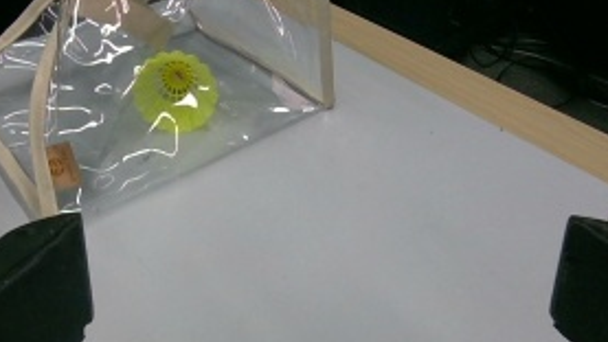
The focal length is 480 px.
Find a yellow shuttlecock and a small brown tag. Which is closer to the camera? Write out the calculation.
Yellow shuttlecock: pixel (176, 93), depth ~ 37.9 cm
Small brown tag: pixel (60, 152), depth ~ 32.0 cm
Compare the depths: 32.0 < 37.9
Closer: small brown tag
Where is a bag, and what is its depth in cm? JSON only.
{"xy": [159, 62], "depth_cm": 37.1}
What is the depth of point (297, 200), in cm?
33.5
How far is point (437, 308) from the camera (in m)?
0.27
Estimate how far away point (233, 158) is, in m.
0.37
